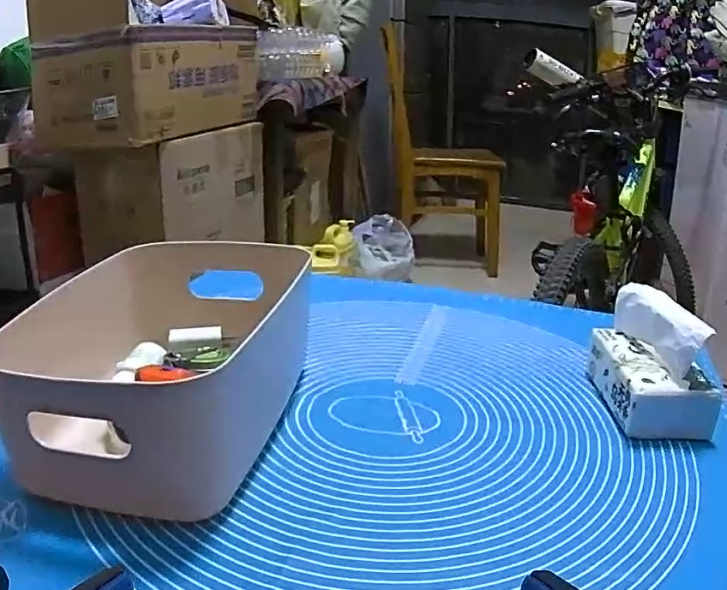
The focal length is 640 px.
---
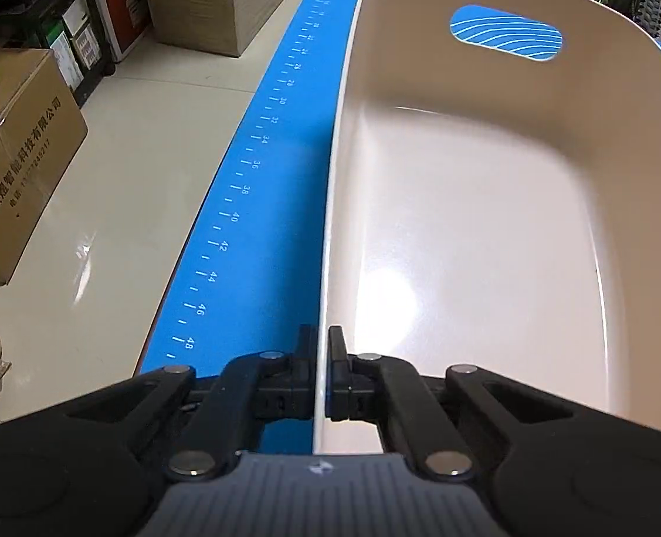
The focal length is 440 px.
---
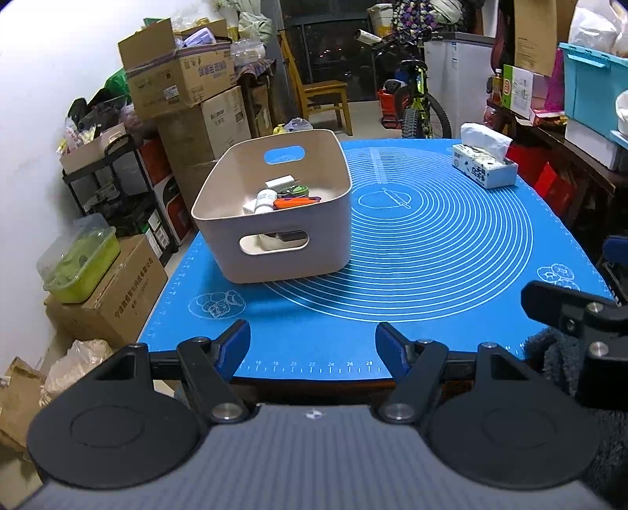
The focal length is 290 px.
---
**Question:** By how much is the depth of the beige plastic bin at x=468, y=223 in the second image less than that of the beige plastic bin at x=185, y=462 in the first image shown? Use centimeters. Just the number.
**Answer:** 11.8

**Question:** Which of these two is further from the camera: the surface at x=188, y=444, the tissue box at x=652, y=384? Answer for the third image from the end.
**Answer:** tissue box at x=652, y=384

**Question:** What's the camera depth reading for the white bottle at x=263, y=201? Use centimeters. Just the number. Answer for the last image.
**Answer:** 45.1

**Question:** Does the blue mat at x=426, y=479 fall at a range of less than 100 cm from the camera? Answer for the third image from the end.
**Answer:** Yep.

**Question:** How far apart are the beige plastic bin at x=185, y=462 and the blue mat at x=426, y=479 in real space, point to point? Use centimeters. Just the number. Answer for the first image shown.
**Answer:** 18.5

